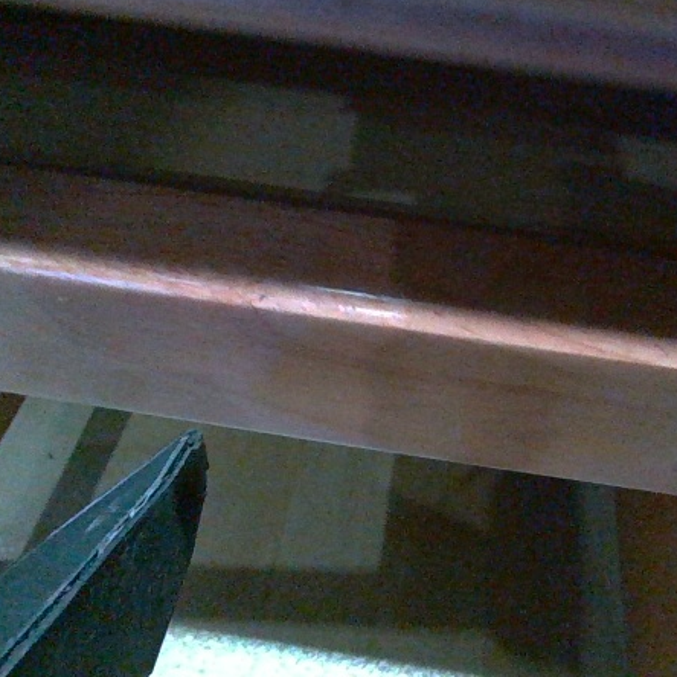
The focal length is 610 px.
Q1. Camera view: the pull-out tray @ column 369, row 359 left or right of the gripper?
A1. Left.

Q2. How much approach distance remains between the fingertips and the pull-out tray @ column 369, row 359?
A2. About 0.8 cm.

